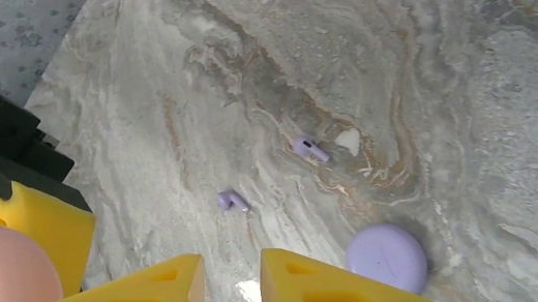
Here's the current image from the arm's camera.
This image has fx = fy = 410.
In this photo, the way the lavender earbud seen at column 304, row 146 must go, left or right, to reach the lavender round disc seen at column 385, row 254 is right.
The lavender round disc is the target; the vertical direction the lavender earbud needs to travel in the image is down.
